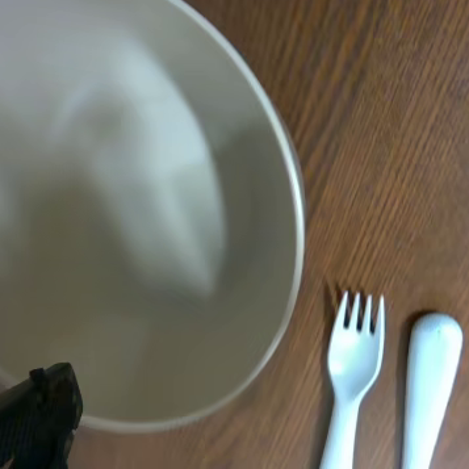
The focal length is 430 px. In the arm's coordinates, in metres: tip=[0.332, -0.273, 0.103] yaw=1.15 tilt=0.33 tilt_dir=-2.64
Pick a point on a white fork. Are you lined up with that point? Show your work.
White fork: pixel (355, 355)
Spot straight below the gripper: (348, 255)
Gap right in the picture ≈ 0.006 m
Gap up in the picture ≈ -0.048 m
Picture right, in the arm's axes = (cos(yaw), sin(yaw)) = (cos(1.15), sin(1.15)) = (0.408, 0.913)
Picture up, in the arm's axes = (-sin(yaw), cos(yaw)) = (-0.913, 0.408)
Move = gap right · picture right + gap up · picture up = 0.006 · (0.408, 0.913) + (-0.048) · (-0.913, 0.408) = (0.046, -0.014) m
Goal = tip + move = (0.332, -0.273) + (0.046, -0.014) = (0.378, -0.287) m
Length of the move = √(0.046² + (-0.014)²) = 0.048 m
Lined up (within 0.02 m)? 0.048 ≥ 0.02, so no
